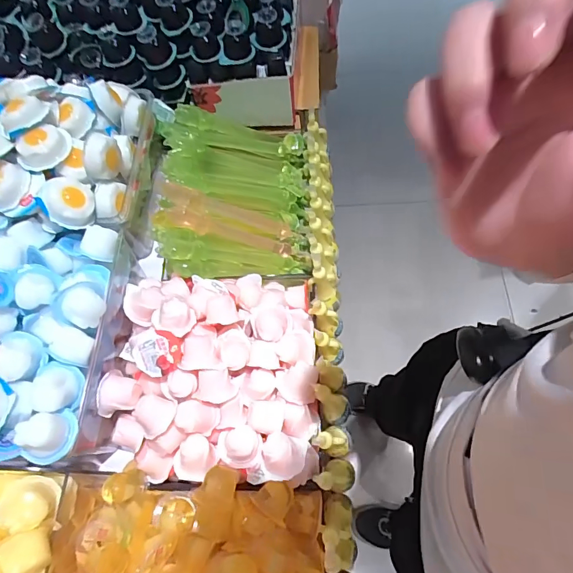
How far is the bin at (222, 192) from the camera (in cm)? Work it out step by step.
Opposite edges: (200, 108), (201, 277)
Physical size ≈ 28.9 cm
Size in the image = sqrt((201 - 200)^2 + (277 - 108)^2) = 169 px
Focal length ≈ 420 px
Distance from the camera = focal length * physical size / size in the image = 420 * 28.9 / 169 = 71.8 cm
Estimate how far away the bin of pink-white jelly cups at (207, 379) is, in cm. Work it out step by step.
Opposite edges: (101, 378), (317, 378)
Physical size ≈ 29.8 cm
Size in the image = 317 - 101 = 216 px
Distance from the camera = focal length * physical size / size in the image = 420 * 29.8 / 216 = 57.9 cm
